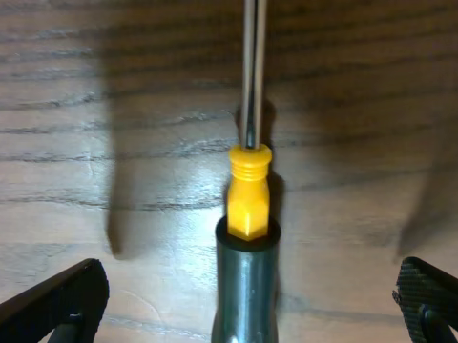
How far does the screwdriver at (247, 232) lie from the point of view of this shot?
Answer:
about 8.1cm
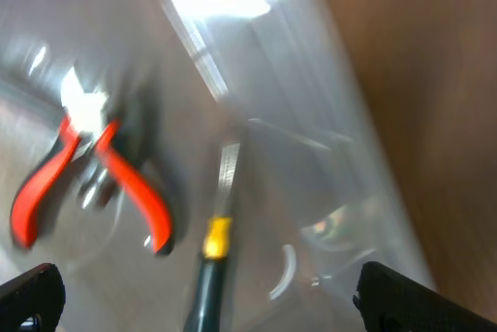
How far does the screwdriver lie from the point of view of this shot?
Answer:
about 20.5cm
